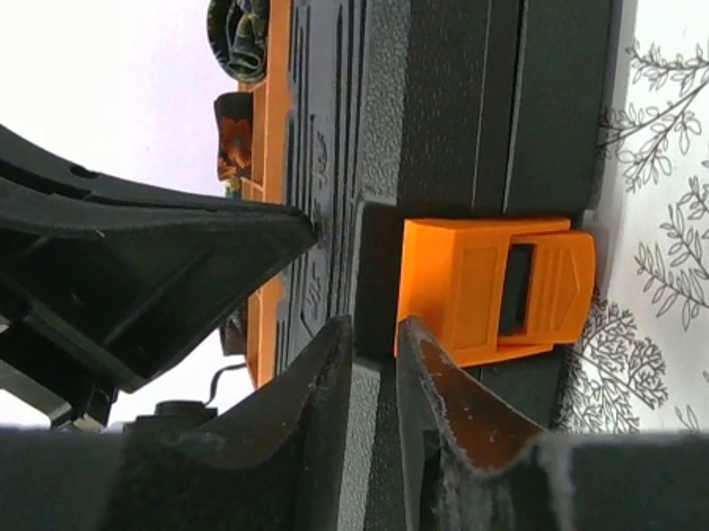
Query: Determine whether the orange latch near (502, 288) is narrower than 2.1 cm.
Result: Nope.
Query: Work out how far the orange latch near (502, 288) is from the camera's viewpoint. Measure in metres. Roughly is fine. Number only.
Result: 0.16
